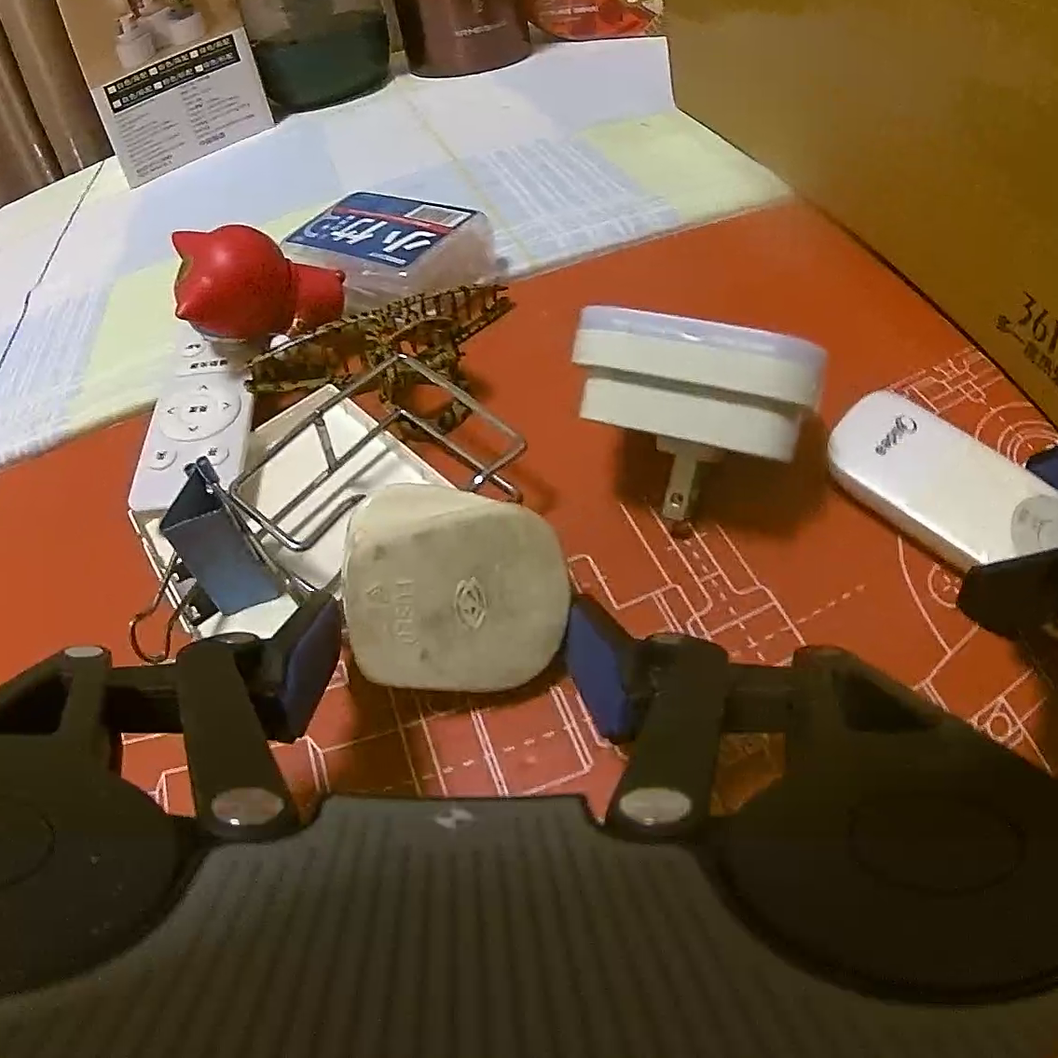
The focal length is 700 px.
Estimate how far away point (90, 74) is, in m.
0.426
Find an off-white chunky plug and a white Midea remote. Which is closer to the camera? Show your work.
Off-white chunky plug: at (458, 582), depth ~ 14.0 cm
White Midea remote: at (927, 471), depth ~ 16.1 cm
Comparison: 14.0 < 16.1
Closer: off-white chunky plug
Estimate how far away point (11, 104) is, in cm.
110.7
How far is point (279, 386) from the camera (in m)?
0.249
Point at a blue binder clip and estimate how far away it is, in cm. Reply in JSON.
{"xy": [215, 542], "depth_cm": 17.5}
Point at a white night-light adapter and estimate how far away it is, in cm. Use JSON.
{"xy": [694, 387], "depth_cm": 15.5}
